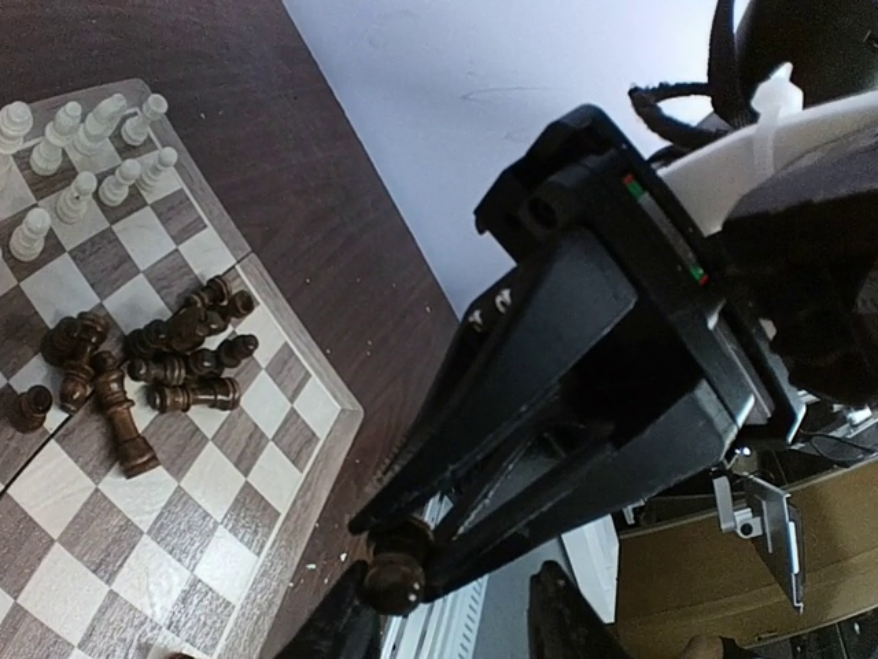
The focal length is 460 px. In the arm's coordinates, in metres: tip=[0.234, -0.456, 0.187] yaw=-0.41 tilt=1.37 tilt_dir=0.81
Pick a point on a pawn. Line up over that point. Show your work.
Pawn: pixel (395, 584)
Where the gripper would land: (456, 583)
Offset right in the image: about -0.021 m
Offset up in the image: about -0.005 m
Image right, in the arm's axes = (cos(yaw), sin(yaw)) = (cos(-0.41), sin(-0.41)) = (0.917, -0.399)
Image up, in the arm's axes = (-sin(yaw), cos(yaw)) = (0.399, 0.917)
Move = offset right * image right + offset up * image up = -0.021 * (0.917, -0.399) + (-0.005) * (0.399, 0.917) = (-0.021, 0.004) m
Goal = tip + move = (0.234, -0.456) + (-0.021, 0.004) = (0.213, -0.452) m
Distance to move = sqrt((-0.021)^2 + 0.004^2) = 0.021 m
Lined up before the move (within 0.02 m)? 0.021 >= 0.02, so no
